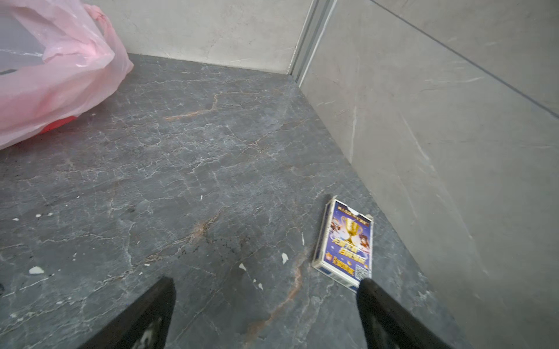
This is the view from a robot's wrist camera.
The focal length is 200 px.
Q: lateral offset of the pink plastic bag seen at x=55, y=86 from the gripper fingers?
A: 183 millimetres to the left, approximately.
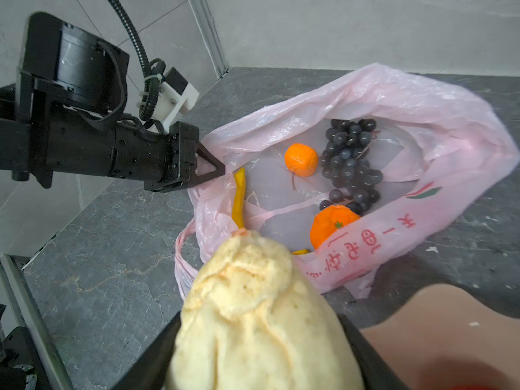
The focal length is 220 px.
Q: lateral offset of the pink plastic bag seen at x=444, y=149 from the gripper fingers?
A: 199 millimetres to the right, approximately.
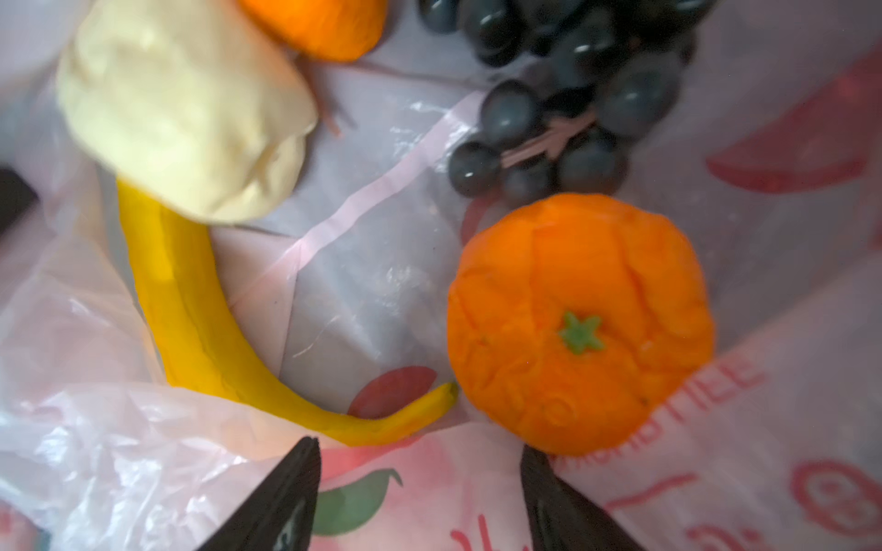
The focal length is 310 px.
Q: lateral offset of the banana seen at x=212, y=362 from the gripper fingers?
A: 81 millimetres to the left, approximately.
